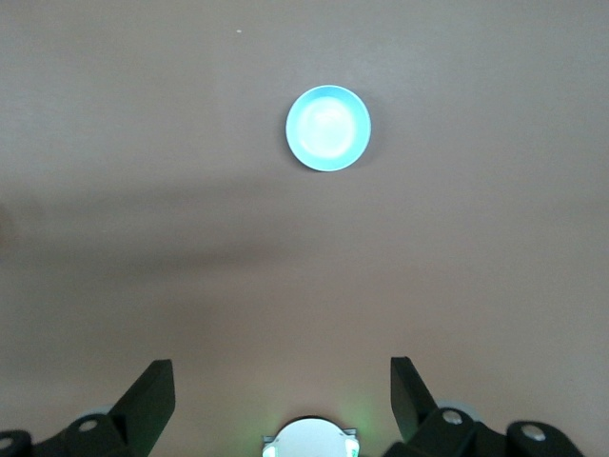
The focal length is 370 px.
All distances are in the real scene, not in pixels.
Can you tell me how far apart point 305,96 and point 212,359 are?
0.490 m

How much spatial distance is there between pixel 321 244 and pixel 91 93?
423 mm

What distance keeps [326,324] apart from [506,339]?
0.343m

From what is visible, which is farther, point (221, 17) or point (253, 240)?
point (253, 240)

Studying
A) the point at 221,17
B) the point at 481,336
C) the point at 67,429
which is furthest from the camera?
the point at 481,336

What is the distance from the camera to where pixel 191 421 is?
72.0 centimetres

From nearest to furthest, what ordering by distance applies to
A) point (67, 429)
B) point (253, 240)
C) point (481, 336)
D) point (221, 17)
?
point (67, 429) < point (221, 17) < point (253, 240) < point (481, 336)

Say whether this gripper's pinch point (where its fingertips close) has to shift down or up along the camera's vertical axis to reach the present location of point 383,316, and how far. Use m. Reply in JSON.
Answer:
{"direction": "down", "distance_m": 0.097}

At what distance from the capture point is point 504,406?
0.731 m

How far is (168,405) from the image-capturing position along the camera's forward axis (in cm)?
14.4

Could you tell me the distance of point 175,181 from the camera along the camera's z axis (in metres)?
0.588

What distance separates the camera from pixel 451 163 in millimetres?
595

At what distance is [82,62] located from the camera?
1.757ft

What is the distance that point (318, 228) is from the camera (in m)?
0.618

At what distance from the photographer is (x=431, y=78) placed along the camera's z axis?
55.8 cm

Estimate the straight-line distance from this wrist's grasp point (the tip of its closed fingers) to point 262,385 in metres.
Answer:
0.591

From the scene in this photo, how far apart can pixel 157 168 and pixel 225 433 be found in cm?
53.0

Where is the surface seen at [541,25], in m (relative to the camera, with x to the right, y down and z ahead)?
(0.349, -0.304, 0.541)

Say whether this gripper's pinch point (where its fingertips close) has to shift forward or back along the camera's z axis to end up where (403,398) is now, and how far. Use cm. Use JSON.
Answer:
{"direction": "back", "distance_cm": 3.7}

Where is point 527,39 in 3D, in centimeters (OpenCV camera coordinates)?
(33.1, -28.5, 54.6)

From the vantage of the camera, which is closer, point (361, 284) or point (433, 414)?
point (433, 414)

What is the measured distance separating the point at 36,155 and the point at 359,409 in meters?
0.723

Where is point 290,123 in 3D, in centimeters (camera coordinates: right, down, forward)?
(-2.4, -15.9, 54.8)

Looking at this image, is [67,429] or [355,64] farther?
[355,64]

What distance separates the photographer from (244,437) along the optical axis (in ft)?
2.410

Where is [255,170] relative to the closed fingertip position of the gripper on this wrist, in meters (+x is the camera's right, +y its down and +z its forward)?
(-0.071, -0.154, 0.424)

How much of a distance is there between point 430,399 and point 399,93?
1.731 ft
